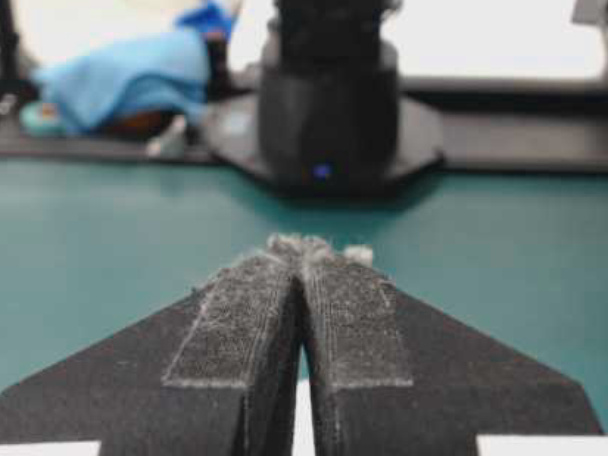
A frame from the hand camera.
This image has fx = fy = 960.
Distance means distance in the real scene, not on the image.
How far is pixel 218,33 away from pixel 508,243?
About 443 mm.

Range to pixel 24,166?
About 854 mm.

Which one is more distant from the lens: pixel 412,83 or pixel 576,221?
Pixel 412,83.

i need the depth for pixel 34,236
About 751 mm.

